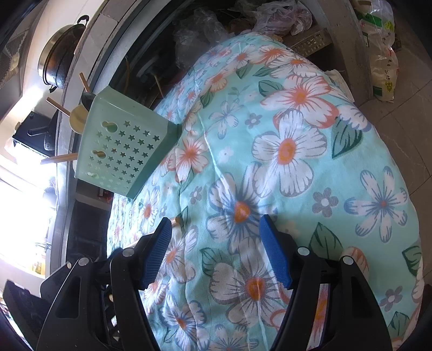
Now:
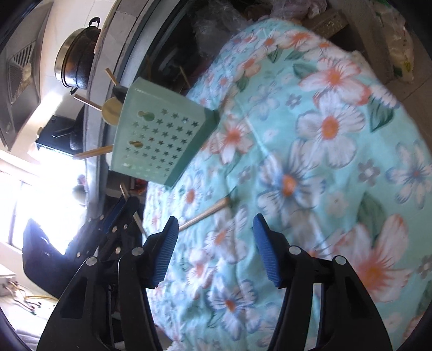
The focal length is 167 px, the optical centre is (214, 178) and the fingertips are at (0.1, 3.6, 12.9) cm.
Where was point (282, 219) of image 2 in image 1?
[232, 244]
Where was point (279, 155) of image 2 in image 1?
[233, 178]
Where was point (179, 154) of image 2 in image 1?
[140, 167]
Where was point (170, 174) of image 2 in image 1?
[132, 187]
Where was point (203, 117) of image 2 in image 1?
[166, 131]
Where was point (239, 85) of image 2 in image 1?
[202, 101]
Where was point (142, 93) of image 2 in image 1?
[106, 103]
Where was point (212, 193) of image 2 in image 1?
[166, 210]
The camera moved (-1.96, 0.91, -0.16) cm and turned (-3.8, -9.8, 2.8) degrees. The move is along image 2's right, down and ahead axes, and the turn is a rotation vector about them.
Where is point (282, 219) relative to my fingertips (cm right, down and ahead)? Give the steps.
In image 1: (232, 244)
Lens distortion: too large to triangulate
Depth ≈ 11.9 cm
Right of the camera ≈ 5.4 cm
Down from the camera ≈ 3.2 cm
Offset = (right, down, depth) − fingertips = (5.4, 3.2, 11.9) − (0.1, 3.6, 12.9) = (5.3, -0.4, -1.0) cm
Is that point where the fingertips would close? no
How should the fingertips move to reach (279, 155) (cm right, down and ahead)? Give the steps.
In image 1: (233, 178)
Lens distortion: too large to triangulate
Depth ≈ 13.7 cm
Right of the camera ≈ 5.8 cm
Down from the camera ≈ -2.0 cm
Offset = (right, down, depth) − fingertips = (5.8, -2.0, 13.7) − (0.1, 3.6, 12.9) = (5.7, -5.6, 0.8) cm
Is that point where the fingertips would close? no
